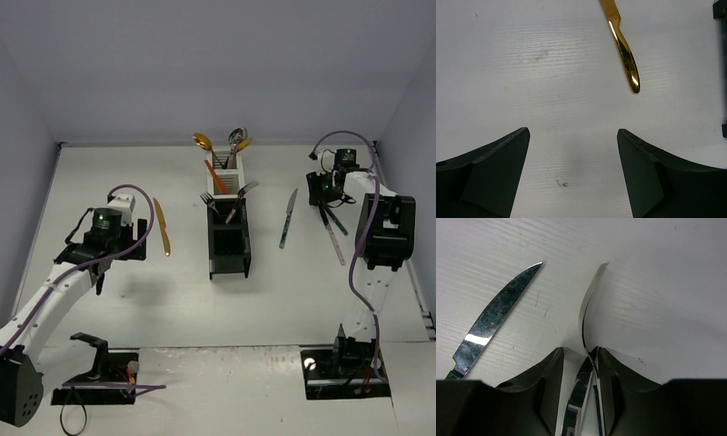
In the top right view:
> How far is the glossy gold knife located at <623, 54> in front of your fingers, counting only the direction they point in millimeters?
Around 131 mm.
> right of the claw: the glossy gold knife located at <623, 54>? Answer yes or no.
Yes.
